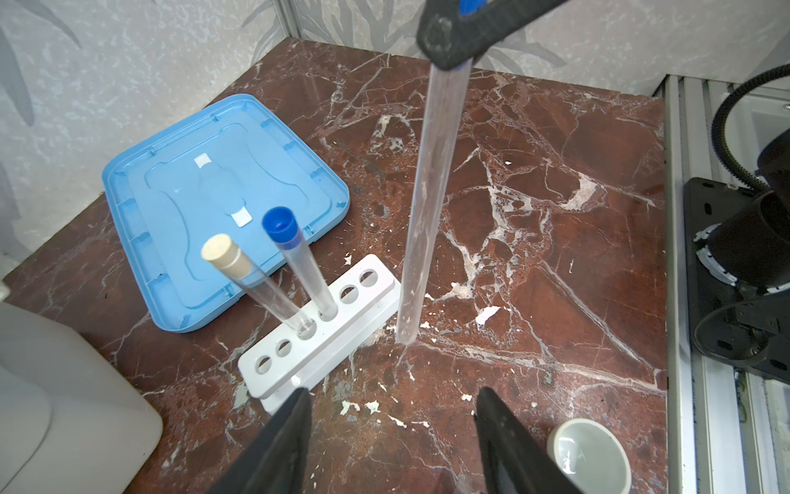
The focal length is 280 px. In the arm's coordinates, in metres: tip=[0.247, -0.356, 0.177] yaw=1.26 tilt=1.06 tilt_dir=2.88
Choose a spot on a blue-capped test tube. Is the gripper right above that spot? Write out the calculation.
Blue-capped test tube: at (431, 192)
Where the gripper would land: (410, 430)
Offset right in the image ≈ 0.020 m
Offset up in the image ≈ 0.079 m
Image right, in the arm's axes = (cos(yaw), sin(yaw)) = (cos(1.26), sin(1.26)) = (0.306, 0.952)
Image up, in the arm's axes = (-sin(yaw), cos(yaw)) = (-0.952, 0.306)
Move = offset right × image right + offset up × image up = 0.020 × (0.306, 0.952) + 0.079 × (-0.952, 0.306) = (-0.069, 0.043) m
Goal = tip + move = (0.247, -0.356) + (-0.069, 0.043) = (0.178, -0.313) m
Distance to move = √((-0.069)² + 0.043²) = 0.081 m
Lined up (within 0.02 m)? 0.081 ≥ 0.02, so no
